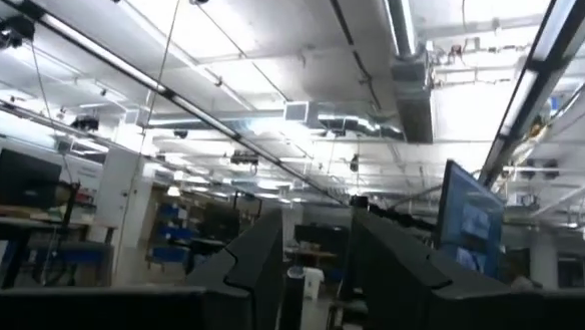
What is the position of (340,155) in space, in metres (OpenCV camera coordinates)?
(0.851, -0.161, 5.841)

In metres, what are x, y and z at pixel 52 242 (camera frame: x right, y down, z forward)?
(-2.633, 0.847, 3.501)

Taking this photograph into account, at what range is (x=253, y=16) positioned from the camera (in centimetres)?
315.7

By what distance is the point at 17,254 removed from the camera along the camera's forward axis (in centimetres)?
293.9

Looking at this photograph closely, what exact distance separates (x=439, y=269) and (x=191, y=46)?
4064 mm

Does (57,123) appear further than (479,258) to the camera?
Yes

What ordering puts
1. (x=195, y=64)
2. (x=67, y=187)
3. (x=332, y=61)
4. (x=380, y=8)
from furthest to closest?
1. (x=195, y=64)
2. (x=332, y=61)
3. (x=67, y=187)
4. (x=380, y=8)

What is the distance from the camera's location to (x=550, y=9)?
1668 mm

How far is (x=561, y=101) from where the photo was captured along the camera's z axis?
362.9cm

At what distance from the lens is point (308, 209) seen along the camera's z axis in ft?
20.09

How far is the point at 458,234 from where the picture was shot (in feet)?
3.55

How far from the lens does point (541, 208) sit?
5115 millimetres

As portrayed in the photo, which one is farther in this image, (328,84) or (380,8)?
(328,84)

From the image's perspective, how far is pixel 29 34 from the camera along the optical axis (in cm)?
353.7

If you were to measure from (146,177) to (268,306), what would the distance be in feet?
20.90

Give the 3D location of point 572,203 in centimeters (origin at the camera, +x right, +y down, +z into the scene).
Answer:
(429.4, 58.4, 496.6)

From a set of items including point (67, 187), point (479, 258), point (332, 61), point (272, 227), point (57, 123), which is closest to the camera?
point (272, 227)

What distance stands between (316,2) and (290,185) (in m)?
3.76

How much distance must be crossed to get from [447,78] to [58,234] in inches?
173.77

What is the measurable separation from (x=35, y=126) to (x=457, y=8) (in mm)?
6306

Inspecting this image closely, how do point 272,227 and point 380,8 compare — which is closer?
point 272,227

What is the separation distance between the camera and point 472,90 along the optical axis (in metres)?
3.76

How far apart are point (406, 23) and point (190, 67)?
258.2 cm
